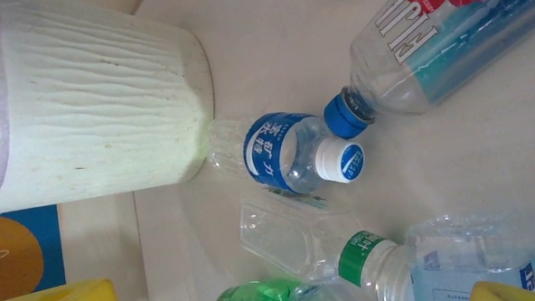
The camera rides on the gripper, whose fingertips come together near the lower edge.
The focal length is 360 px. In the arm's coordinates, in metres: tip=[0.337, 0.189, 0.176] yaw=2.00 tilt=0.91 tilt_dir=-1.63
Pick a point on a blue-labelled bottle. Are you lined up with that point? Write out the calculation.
Blue-labelled bottle: at (466, 7)
Where the gripper would land if lowered vertically: (479, 225)
Error right in the image ~ -0.007 m
Error up in the image ~ 0.103 m
Image right, in the arm's axes = (cos(yaw), sin(yaw)) = (cos(2.00), sin(2.00)) = (-0.416, 0.909)
Image up, in the arm's axes = (-sin(yaw), cos(yaw)) = (-0.909, -0.416)
Move = error right * image right + error up * image up = -0.007 * (-0.416, 0.909) + 0.103 * (-0.909, -0.416) = (-0.091, -0.049) m
New position = tip + move = (0.337, 0.189) + (-0.091, -0.049) = (0.246, 0.140) m
Distance to move = sqrt((-0.091)**2 + (-0.049)**2) = 0.103 m
Lined up (within 0.02 m)? 0.103 >= 0.02, so no
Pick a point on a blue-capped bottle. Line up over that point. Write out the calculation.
Blue-capped bottle: at (290, 152)
Where the gripper would land if lowered vertically: (479, 225)
Error right in the image ~ -0.129 m
Error up in the image ~ 0.034 m
Image right, in the arm's axes = (cos(yaw), sin(yaw)) = (cos(2.00), sin(2.00)) = (-0.416, 0.909)
Image up, in the arm's axes = (-sin(yaw), cos(yaw)) = (-0.909, -0.416)
Move = error right * image right + error up * image up = -0.129 * (-0.416, 0.909) + 0.034 * (-0.909, -0.416) = (0.023, -0.131) m
New position = tip + move = (0.337, 0.189) + (0.023, -0.131) = (0.360, 0.058) m
Distance to move = sqrt(0.023**2 + (-0.131)**2) = 0.133 m
Lined up already (within 0.02 m)? 0.133 >= 0.02, so no
